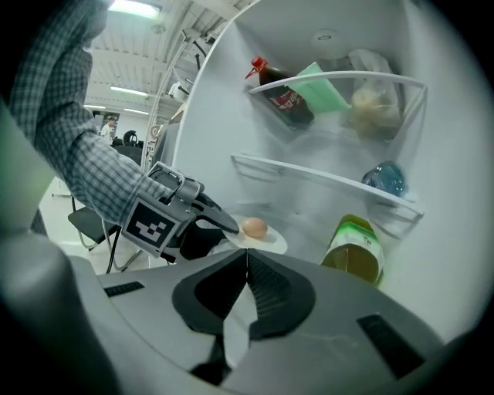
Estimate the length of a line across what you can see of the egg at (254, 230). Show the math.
Real size ≈ 4.2 cm
Edge pixels: (254, 217), (254, 238)
Size in pixels = 238 − 217 = 21 px
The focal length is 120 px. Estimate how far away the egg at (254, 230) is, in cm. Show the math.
Distance from the camera = focal length × real size ÷ size in pixels = 120 × 4.2 ÷ 21 = 24.0 cm
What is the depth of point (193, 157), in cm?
25.8
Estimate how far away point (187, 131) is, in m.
0.23
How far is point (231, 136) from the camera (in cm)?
30.3
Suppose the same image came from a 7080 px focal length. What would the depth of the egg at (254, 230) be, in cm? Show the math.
Distance from the camera = focal length × real size ÷ size in pixels = 7080 × 4.2 ÷ 21 = 1416.0 cm
